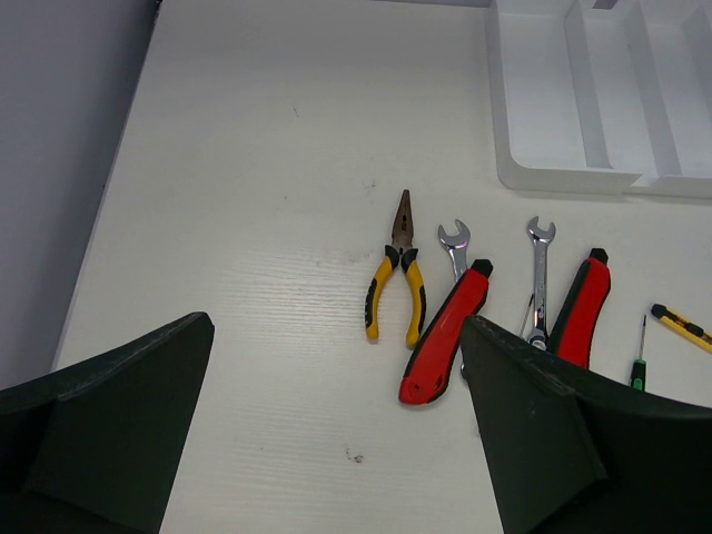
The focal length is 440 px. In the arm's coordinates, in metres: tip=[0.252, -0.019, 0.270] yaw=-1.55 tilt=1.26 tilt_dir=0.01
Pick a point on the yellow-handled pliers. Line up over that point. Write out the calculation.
Yellow-handled pliers: at (402, 253)
Where the gripper would land: (338, 400)
Gap right in the picture ≈ 0.061 m
Gap up in the picture ≈ 0.142 m
Picture right, in the arm's axes = (cos(yaw), sin(yaw)) = (cos(-1.55), sin(-1.55)) = (0.021, -1.000)
Picture up, in the arm's axes = (-sin(yaw), cos(yaw)) = (1.000, 0.021)
Move = gap right · picture right + gap up · picture up = 0.061 · (0.021, -1.000) + 0.142 · (1.000, 0.021) = (0.143, -0.058) m
Goal = tip + move = (0.252, -0.019) + (0.143, -0.058) = (0.395, -0.077) m
Length of the move = √(0.143² + (-0.058)²) = 0.154 m
Already lined up (within 0.02 m)? 0.154 ≥ 0.02, so no
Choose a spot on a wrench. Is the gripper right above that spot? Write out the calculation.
Wrench: at (540, 236)
Where the gripper would land: (338, 400)
Gap right in the picture ≈ 0.205 m
Gap up in the picture ≈ 0.164 m
Picture right, in the arm's axes = (cos(yaw), sin(yaw)) = (cos(-1.55), sin(-1.55)) = (0.021, -1.000)
Picture up, in the arm's axes = (-sin(yaw), cos(yaw)) = (1.000, 0.021)
Move = gap right · picture right + gap up · picture up = 0.205 · (0.021, -1.000) + 0.164 · (1.000, 0.021) = (0.168, -0.202) m
Goal = tip + move = (0.252, -0.019) + (0.168, -0.202) = (0.420, -0.221) m
Length of the move = √(0.168² + (-0.202)²) = 0.263 m
Lined up (within 0.02 m)? 0.263 ≥ 0.02, so no
